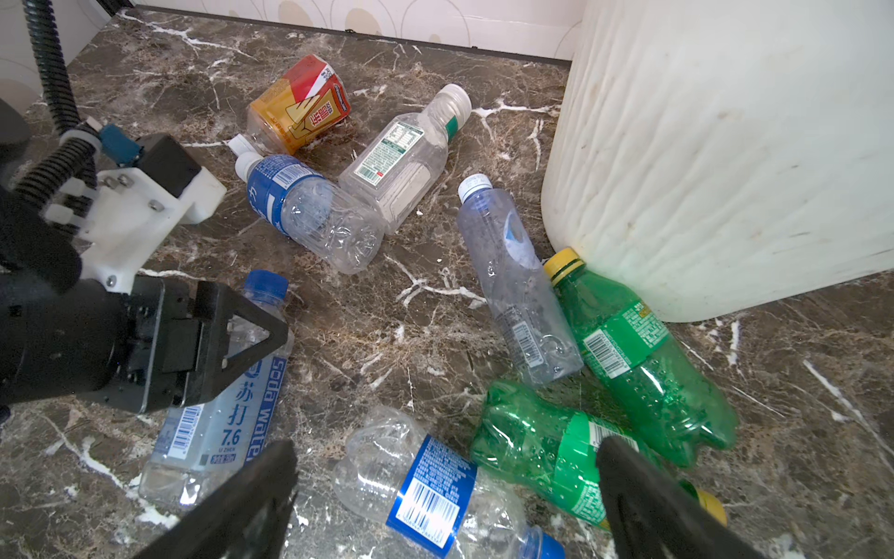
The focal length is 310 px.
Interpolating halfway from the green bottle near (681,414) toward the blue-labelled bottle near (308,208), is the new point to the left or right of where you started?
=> Left
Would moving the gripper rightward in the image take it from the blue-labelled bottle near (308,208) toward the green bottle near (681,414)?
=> Yes
